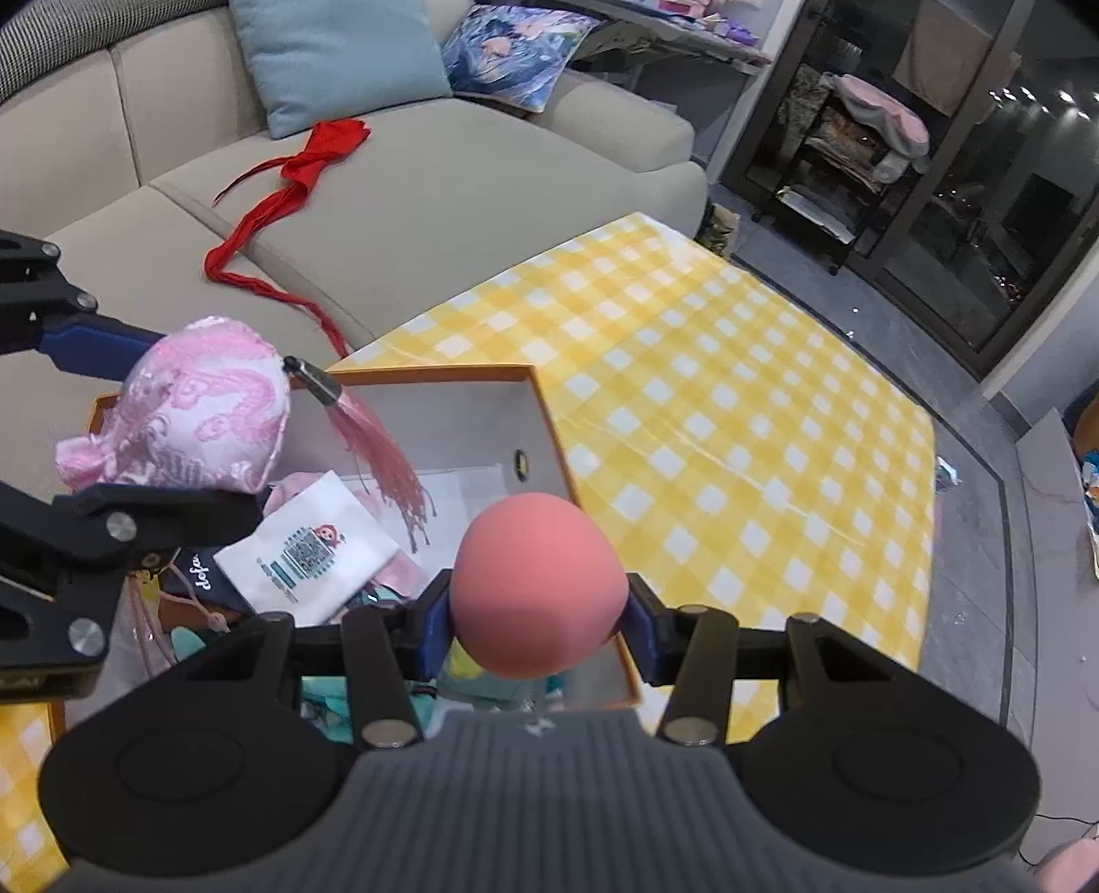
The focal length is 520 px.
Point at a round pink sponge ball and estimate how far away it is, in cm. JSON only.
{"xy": [540, 595], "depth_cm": 12.1}
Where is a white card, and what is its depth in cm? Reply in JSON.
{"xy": [308, 551], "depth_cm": 27.3}
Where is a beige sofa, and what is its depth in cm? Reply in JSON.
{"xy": [411, 194], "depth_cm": 59.4}
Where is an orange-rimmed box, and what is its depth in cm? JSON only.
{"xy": [543, 418], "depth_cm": 30.0}
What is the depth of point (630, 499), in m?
0.413
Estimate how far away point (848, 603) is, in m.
0.408
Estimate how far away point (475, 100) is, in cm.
89.6
